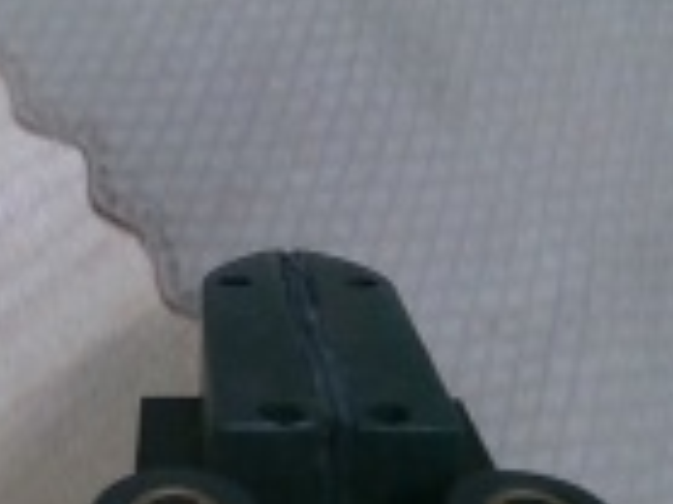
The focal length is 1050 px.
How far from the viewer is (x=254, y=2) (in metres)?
0.133

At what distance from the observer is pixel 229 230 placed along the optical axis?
12.0cm

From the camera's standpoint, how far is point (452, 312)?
122 millimetres

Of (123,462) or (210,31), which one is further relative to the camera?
(210,31)

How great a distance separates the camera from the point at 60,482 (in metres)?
0.105

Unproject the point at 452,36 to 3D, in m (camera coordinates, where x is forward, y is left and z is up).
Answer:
(0.137, -0.014, 0.027)

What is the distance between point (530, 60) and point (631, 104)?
0.014m

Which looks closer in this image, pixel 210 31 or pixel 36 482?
pixel 36 482

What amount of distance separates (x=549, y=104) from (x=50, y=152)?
6.1cm

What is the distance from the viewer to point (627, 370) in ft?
0.405

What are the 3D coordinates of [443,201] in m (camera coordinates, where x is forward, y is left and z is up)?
(0.127, -0.012, 0.006)

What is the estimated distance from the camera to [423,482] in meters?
0.078

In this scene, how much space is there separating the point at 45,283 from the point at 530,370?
0.179 feet

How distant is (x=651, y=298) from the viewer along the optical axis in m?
0.127

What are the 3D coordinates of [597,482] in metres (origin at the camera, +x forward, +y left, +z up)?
(0.117, -0.028, -0.025)

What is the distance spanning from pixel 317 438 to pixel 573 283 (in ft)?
0.188

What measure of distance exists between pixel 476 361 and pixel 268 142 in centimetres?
3.5

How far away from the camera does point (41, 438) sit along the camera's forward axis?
0.107 m

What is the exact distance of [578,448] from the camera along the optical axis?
11.9 centimetres

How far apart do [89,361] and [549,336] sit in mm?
52
